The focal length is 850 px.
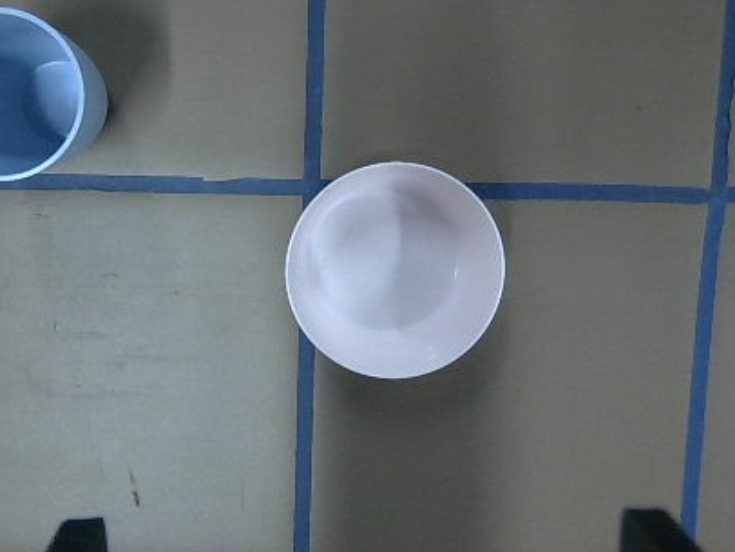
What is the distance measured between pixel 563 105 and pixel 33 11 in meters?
0.315

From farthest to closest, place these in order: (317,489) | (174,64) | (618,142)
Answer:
(317,489) → (618,142) → (174,64)

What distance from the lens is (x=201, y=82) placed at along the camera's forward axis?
48.5cm

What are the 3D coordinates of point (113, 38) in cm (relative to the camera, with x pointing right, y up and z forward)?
(-14.7, 13.8, 47.5)

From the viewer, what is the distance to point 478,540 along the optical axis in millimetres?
561

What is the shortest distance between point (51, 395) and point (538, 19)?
37.2 cm

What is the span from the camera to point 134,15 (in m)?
0.473

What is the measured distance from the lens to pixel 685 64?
0.504 metres

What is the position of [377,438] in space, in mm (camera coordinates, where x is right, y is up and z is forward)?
(6, -102, 541)

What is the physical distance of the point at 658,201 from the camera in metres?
0.522

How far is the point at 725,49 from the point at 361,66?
0.698ft

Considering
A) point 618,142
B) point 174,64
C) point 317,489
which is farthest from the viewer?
point 317,489

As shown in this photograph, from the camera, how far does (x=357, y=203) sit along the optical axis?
502mm

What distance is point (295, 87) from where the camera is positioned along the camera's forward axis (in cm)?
49.0

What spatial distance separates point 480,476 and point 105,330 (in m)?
0.253

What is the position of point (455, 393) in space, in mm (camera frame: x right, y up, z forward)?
(54, -73, 539)

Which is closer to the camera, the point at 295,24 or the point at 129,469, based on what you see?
the point at 295,24

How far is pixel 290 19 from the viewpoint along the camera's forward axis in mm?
480

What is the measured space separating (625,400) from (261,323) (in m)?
0.233

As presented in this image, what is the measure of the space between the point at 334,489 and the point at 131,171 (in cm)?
23.6

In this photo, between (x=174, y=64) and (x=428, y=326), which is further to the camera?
(x=428, y=326)

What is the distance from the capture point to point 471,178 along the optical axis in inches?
20.10

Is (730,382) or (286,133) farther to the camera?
(730,382)
